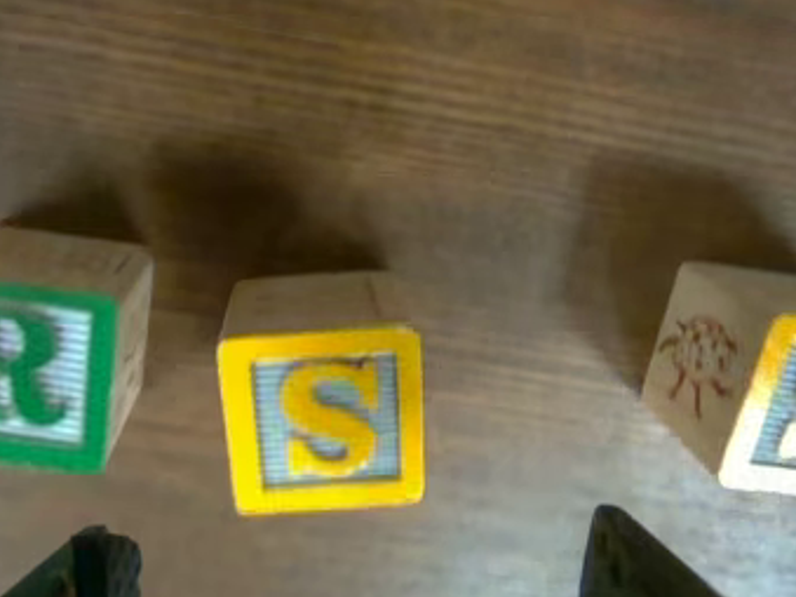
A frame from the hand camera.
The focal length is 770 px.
**Question:** The wooden cube at (792, 381): left or right of the hand?
**Answer:** right

**Question:** Say whether the arm needs to shift left or right to align with the green-sided wooden block at (27, 304).
**Answer:** left

**Question:** What is the forward (approach-axis) distance from the jaw tips to the green-sided wooden block at (27, 304) (inches)?
**Answer:** 1.1

**Question:** How far forward along the approach axis does the wooden cube at (792, 381) sit relative to the gripper's fingertips (inches)?
**Answer:** 1.2

